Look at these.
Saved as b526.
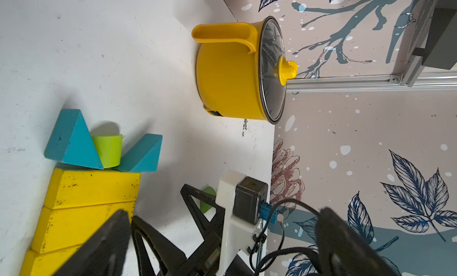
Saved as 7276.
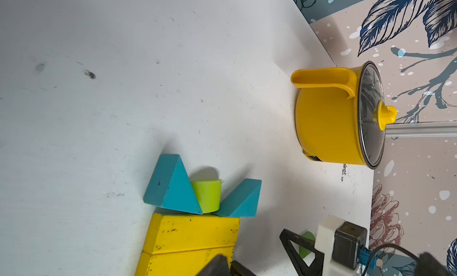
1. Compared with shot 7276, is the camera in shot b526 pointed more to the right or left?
right
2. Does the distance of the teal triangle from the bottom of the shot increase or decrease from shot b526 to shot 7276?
decrease
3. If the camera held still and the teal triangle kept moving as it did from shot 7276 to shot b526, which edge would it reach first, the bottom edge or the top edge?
the top edge
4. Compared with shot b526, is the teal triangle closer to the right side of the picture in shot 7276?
yes
